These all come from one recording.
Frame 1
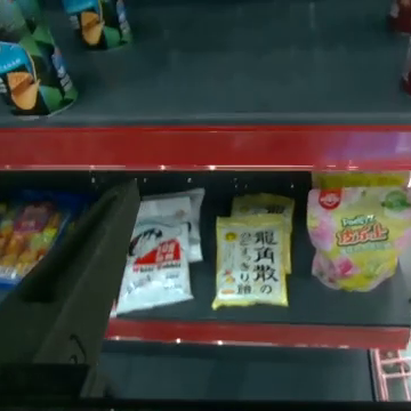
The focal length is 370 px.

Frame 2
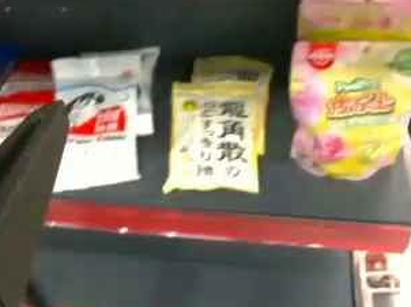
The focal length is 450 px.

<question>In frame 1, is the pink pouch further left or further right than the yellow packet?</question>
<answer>Right.</answer>
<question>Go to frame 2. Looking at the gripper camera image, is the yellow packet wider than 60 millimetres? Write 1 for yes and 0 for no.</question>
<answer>1</answer>
